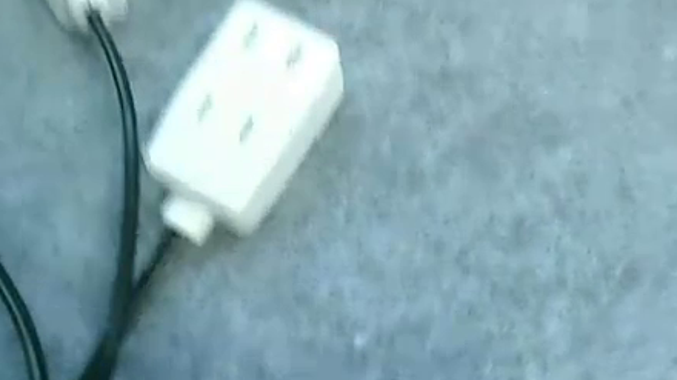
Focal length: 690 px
gripper opening for the white rectangular plastic outlet block: 1.3 inches.
the white rectangular plastic outlet block depth from viewpoint: 6.3 inches.
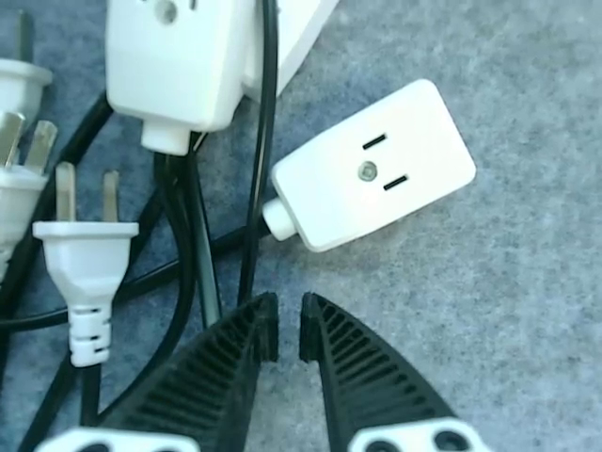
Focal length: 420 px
gripper opening for the single socket at pixel x=377, y=175: 1.2 inches.
the single socket at pixel x=377, y=175 depth from viewpoint: 4.5 inches.
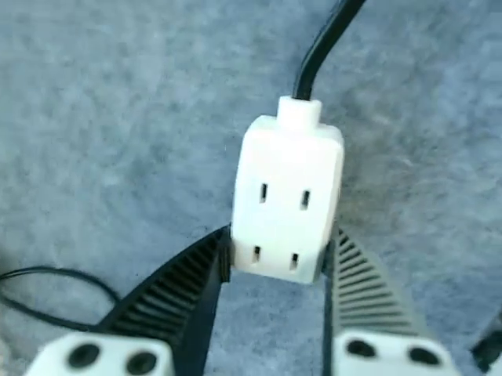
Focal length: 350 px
gripper opening for the white socket: 1.3 inches.
the white socket depth from viewpoint: 4.4 inches.
